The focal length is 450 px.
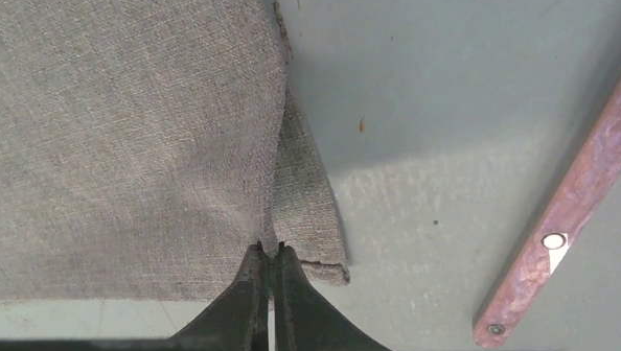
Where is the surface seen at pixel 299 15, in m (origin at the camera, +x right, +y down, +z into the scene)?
(-0.004, -0.047, 0.135)

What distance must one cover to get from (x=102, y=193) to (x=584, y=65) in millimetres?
175

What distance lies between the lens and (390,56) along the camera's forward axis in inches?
5.35

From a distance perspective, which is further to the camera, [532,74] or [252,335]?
[532,74]

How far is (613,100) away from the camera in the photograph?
0.120 meters

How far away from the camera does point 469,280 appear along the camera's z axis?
0.560ft

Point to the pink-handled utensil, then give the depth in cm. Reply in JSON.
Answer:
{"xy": [598, 157], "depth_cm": 12.8}

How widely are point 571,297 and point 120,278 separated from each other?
0.194m

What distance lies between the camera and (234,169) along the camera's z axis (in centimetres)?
16.1

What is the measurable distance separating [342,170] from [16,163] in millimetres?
143

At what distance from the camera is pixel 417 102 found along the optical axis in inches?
5.56

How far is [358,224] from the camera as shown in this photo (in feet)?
0.554

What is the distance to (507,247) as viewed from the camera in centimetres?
15.9

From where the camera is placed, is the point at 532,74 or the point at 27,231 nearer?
the point at 532,74

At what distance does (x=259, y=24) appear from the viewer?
0.138m

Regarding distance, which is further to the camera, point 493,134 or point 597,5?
point 493,134

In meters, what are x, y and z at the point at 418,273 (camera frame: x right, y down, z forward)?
(0.041, 0.038, 0.175)

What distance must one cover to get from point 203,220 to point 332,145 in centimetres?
6.3
